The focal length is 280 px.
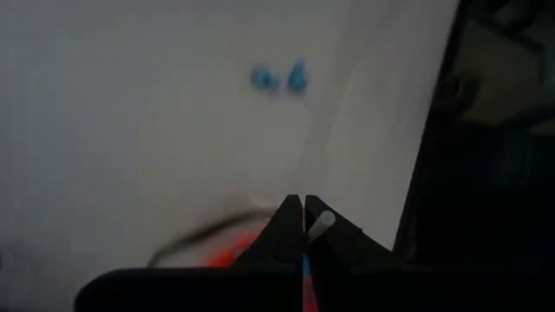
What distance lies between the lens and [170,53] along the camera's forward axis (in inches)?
14.26

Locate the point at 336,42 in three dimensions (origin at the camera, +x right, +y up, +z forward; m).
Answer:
(0.085, 0.173, 0.416)

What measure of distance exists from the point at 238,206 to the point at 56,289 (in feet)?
0.686

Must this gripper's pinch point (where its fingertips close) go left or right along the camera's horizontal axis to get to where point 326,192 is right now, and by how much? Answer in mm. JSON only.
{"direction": "right", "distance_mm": 52}

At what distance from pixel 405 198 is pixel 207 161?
0.278 m

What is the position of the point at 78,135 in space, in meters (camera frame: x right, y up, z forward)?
(-0.235, 0.027, 0.325)

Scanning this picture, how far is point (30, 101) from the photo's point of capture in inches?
12.60

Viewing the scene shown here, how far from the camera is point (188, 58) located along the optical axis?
0.366m

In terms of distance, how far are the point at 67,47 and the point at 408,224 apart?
1.635 feet

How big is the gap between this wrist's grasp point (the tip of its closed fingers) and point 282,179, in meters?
0.256

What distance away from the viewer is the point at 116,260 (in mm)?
312

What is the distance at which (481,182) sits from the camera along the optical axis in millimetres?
465

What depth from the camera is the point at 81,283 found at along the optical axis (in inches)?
11.84

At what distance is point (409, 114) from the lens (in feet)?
1.385

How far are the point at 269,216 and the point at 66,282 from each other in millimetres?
231

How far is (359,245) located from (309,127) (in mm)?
326

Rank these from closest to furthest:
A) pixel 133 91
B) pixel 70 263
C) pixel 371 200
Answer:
pixel 70 263 → pixel 133 91 → pixel 371 200

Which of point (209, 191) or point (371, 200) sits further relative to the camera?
point (371, 200)

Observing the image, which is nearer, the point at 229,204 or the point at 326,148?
the point at 229,204

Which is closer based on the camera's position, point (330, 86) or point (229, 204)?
point (229, 204)

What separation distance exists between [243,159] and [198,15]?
20.7 centimetres

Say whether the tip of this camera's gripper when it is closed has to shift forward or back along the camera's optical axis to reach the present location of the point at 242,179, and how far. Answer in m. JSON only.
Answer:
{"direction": "forward", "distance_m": 0.246}

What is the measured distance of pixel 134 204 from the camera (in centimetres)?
32.5

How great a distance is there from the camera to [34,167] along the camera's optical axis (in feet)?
1.017

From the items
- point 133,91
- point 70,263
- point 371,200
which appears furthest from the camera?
point 371,200

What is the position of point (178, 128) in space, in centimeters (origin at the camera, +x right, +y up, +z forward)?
(-12.6, 3.7, 34.9)

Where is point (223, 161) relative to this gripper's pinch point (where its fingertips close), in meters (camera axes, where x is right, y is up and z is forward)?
(-0.081, 0.015, 0.245)
